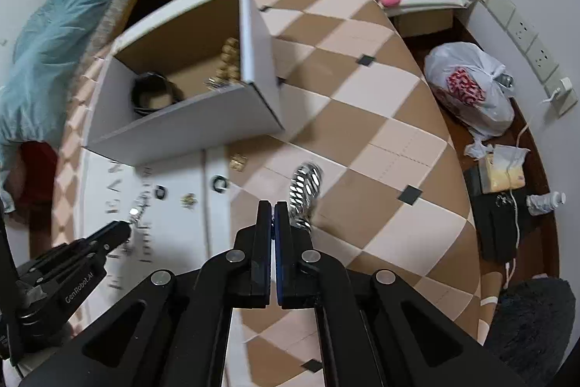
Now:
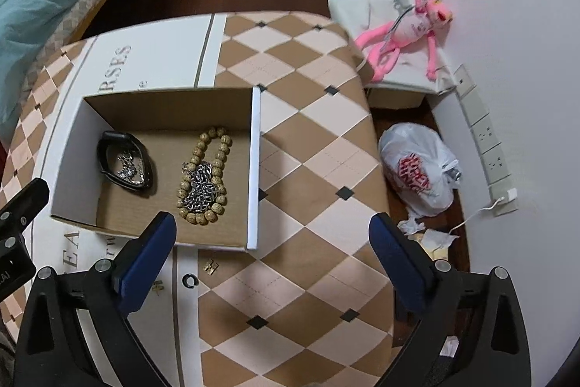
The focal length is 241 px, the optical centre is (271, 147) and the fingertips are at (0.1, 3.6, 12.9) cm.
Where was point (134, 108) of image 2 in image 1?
[155, 51]
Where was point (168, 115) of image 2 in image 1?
[186, 45]
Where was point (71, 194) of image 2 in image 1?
[107, 127]
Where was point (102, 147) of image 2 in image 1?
[136, 94]
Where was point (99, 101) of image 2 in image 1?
[125, 54]
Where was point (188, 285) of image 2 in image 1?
[218, 189]
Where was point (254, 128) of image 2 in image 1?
[246, 11]
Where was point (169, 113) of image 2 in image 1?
[186, 42]
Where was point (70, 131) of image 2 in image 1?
[103, 82]
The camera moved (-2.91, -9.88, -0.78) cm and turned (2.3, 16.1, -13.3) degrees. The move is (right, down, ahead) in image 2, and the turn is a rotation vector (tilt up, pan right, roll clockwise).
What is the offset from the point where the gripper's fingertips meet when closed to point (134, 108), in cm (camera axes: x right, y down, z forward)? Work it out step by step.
In image 1: (155, 51)
Lens distortion: too large to triangulate
Estimated depth ≈ 20.3 cm
Right of the camera ≈ -13.3 cm
Down from the camera ≈ -3.7 cm
Offset = (right, down, depth) - fingertips = (-13.3, -3.7, 20.3) - (0.1, 3.6, 12.9) = (-13.4, -7.3, 7.4) cm
Would the fingertips close on that exact spot? no
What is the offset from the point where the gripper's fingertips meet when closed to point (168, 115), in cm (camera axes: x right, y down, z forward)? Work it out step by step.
In image 1: (186, 45)
Lens distortion: too large to triangulate
Estimated depth ≈ 21.7 cm
Right of the camera ≈ -10.0 cm
Down from the camera ≈ -3.0 cm
Offset = (right, down, depth) - fingertips = (-10.0, -3.0, 21.7) - (0.1, 3.6, 12.9) = (-10.1, -6.6, 8.8) cm
Would the fingertips close on that exact spot? no
